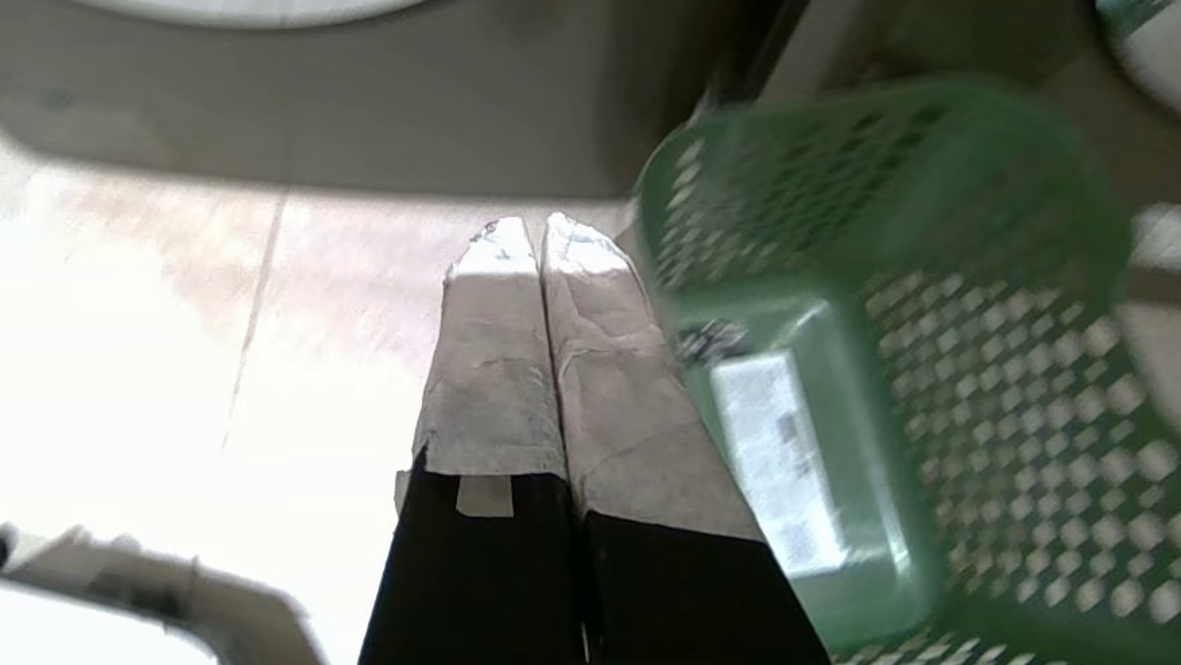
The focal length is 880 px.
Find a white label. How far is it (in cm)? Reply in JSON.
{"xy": [765, 414], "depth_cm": 79.8}
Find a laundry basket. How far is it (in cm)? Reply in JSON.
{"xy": [885, 232], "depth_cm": 69.4}
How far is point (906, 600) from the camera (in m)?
0.727
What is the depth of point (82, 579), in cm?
76.1
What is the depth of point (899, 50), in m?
0.553
